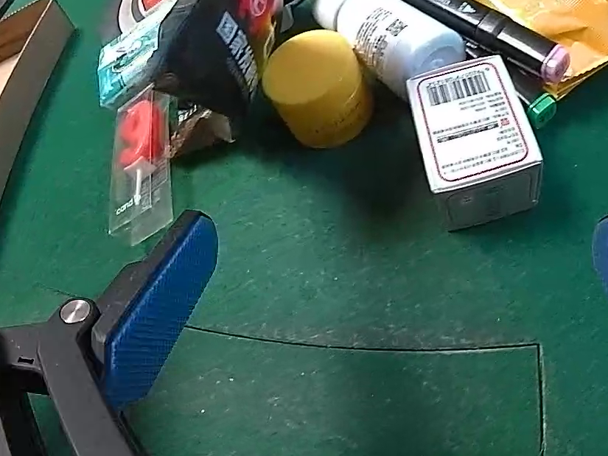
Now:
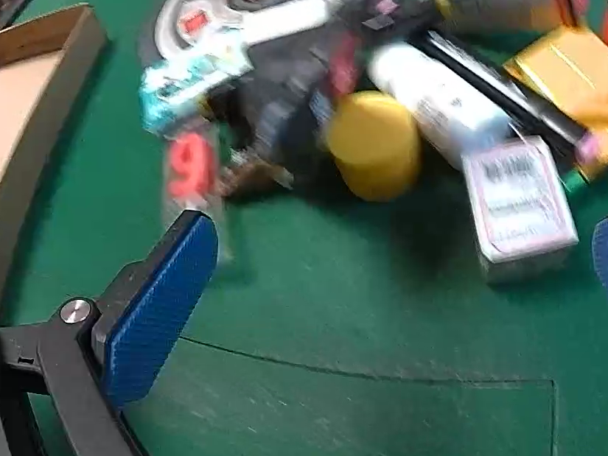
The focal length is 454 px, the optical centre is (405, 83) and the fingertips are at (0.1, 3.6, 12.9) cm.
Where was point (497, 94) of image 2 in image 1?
[448, 16]
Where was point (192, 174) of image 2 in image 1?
[140, 140]
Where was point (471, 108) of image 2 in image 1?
[414, 29]
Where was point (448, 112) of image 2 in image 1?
[389, 36]
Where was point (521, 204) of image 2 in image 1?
[474, 127]
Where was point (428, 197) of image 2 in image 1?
[380, 138]
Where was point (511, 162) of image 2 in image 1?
[461, 82]
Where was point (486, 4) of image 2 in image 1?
out of view
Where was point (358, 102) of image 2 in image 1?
[296, 39]
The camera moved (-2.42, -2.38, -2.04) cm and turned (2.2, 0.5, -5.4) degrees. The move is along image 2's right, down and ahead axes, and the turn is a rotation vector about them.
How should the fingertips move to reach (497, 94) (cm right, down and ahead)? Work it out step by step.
In image 1: (448, 16)
Lens distortion: small
Corrected for the turn = (448, 16) rotated by (-2.2, -0.5, 5.4) degrees = (449, 38)
Disparity in y = 38 - 94 = -56 px
Pixels from centre = 38 - 83 = -45 px
Depth = (focal length × move down - pixels from centre × move ahead) / disparity = (454 × (-2.38) - (-45) × (-2.04)) / (-56) = (-1080.52 - 91.8) / (-56) = -1172.32 / (-56) = 20.9 cm
Right of the camera = (x - centre x) × depth / focal length = (497 - 405) × 20.9 / 454 = 4.2 cm
Down from the camera = (y - centre y) × depth / focal length = (94 - 83) × 20.9 / 454 = 0.5 cm
From the fingertips = (right, down, depth) - fingertips = (4.2, 0.5, 20.9) - (0.1, 3.6, 12.9) = (4.1, -3.1, 8.0) cm
Between the fingers? no
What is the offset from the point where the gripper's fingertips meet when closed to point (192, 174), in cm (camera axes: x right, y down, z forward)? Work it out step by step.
In image 1: (140, 140)
Lens distortion: too large to triangulate
Depth by eye ≈ 21.0 cm
Right of the camera ≈ -10.9 cm
Down from the camera ≈ 4.6 cm
From the fingertips = (right, down, depth) - fingertips = (-10.9, 4.6, 21.0) - (0.1, 3.6, 12.9) = (-11.0, 1.0, 8.1) cm
Between the fingers? no
